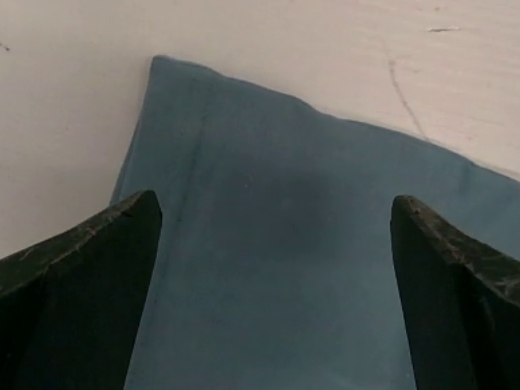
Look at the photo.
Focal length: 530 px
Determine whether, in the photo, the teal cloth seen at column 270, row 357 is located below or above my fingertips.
below
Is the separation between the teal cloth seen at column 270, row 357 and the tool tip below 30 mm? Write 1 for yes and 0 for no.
0
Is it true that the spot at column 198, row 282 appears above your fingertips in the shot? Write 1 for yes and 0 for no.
0
